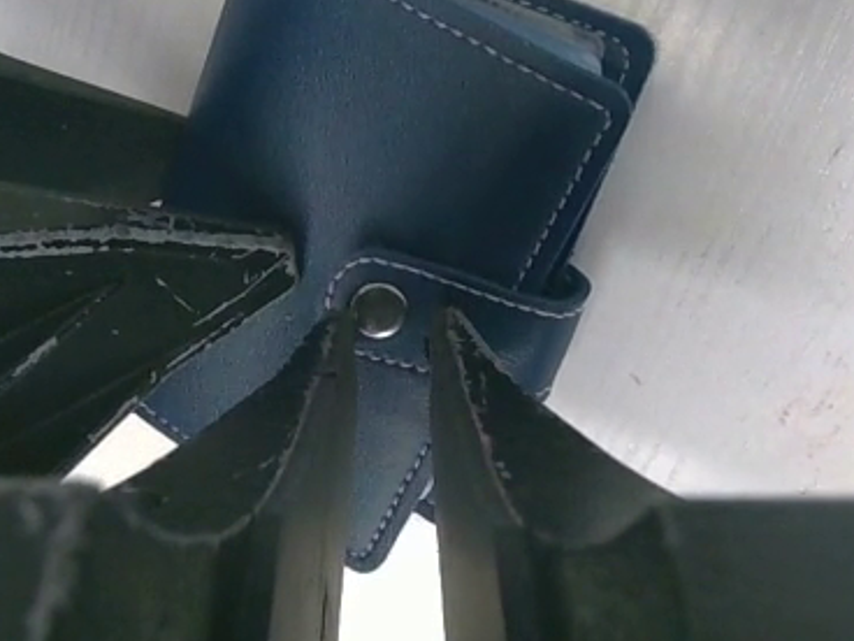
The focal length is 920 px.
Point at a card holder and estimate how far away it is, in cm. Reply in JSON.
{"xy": [414, 110], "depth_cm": 15.9}
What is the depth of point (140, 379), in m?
0.157
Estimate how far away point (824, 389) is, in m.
0.156
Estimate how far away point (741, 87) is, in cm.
15.1
